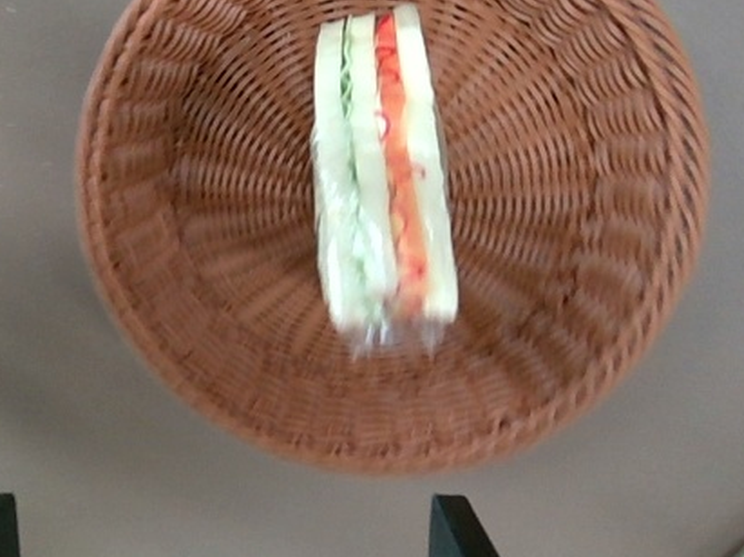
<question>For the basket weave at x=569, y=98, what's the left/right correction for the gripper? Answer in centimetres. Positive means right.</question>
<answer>15.5</answer>
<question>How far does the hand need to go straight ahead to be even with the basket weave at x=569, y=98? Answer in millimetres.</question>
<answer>203</answer>
